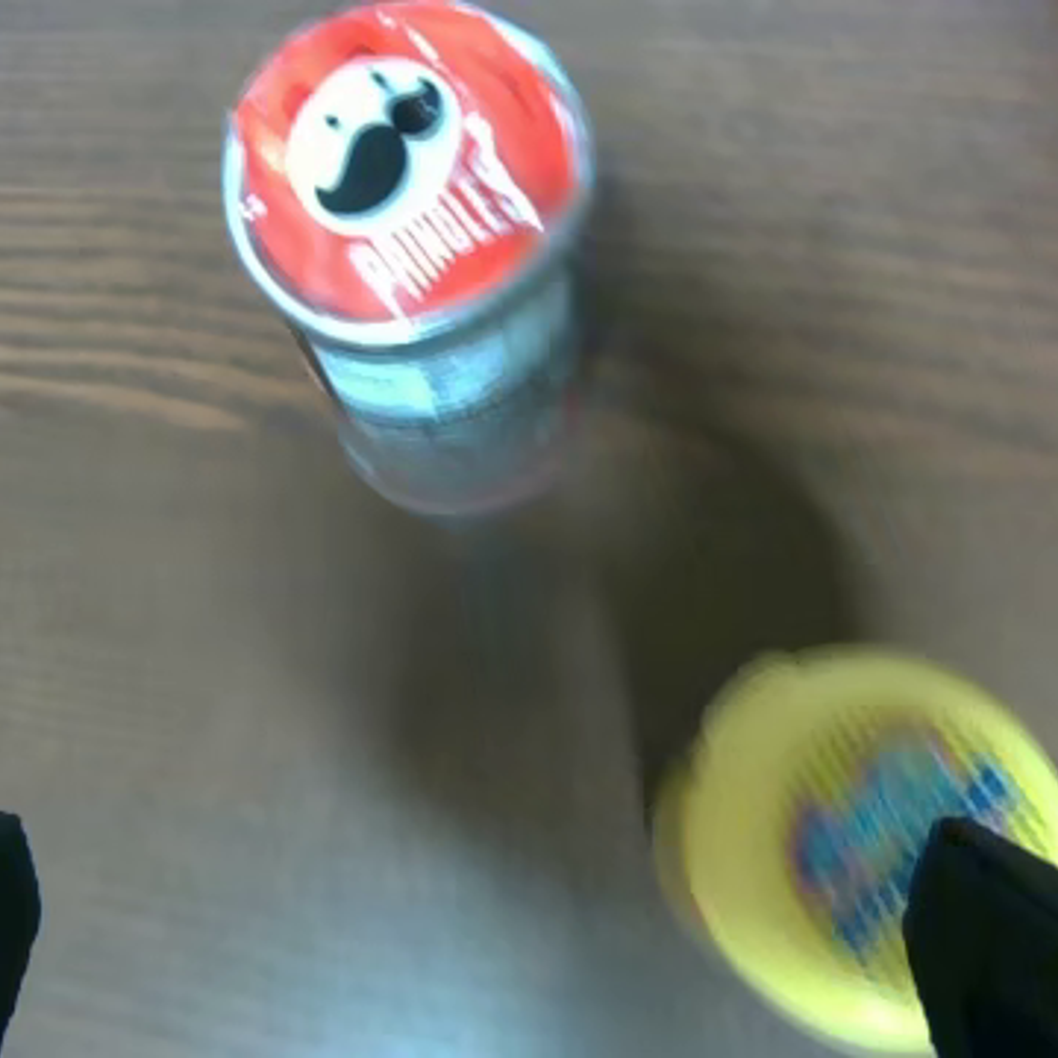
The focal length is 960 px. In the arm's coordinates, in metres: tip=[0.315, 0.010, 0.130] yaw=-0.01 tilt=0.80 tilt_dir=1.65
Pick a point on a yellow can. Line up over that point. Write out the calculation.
Yellow can: pixel (856, 747)
Where the gripper would land: (507, 866)
Offset right in the picture ~ 0.055 m
Offset up in the picture ~ 0.017 m
Picture right, in the arm's axes = (cos(yaw), sin(yaw)) = (cos(-0.01), sin(-0.01)) = (1.000, -0.010)
Picture up, in the arm's axes = (-sin(yaw), cos(yaw)) = (0.010, 1.000)
Move = offset right * picture right + offset up * picture up = 0.055 * (1.000, -0.010) + 0.017 * (0.010, 1.000) = (0.055, 0.016) m
New position = tip + move = (0.315, 0.010) + (0.055, 0.016) = (0.370, 0.026) m
Length of the move = sqrt(0.055**2 + 0.016**2) = 0.057 m
Lined up already (within 0.02 m)? 0.057 >= 0.02, so no
